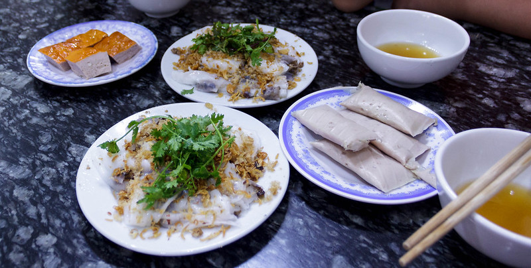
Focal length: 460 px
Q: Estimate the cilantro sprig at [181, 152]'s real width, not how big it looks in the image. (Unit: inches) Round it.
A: 4
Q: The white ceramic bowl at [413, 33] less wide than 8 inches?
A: yep
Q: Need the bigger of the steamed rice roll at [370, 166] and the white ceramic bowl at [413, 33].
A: white ceramic bowl
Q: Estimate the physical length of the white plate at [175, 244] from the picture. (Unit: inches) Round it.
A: 8
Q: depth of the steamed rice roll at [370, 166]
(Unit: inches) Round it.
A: 17
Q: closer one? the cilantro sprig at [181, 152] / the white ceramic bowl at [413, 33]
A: cilantro sprig
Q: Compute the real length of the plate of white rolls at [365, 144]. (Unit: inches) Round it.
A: 6
